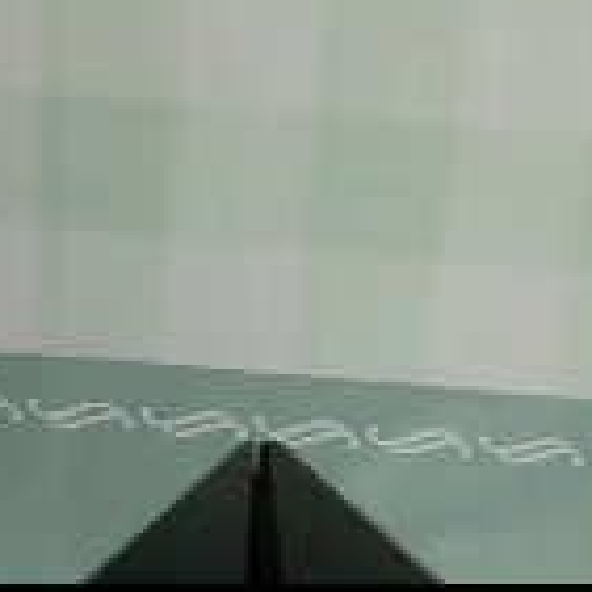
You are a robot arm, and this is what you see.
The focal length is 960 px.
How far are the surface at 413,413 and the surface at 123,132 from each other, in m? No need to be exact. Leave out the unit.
0.13
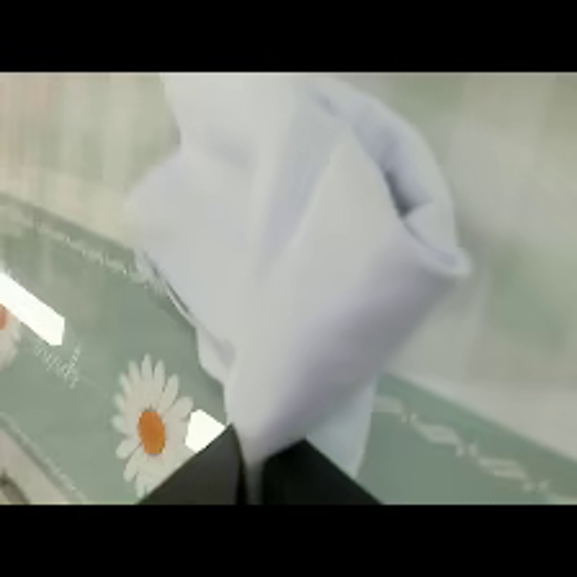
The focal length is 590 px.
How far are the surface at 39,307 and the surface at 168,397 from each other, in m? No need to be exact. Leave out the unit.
0.25
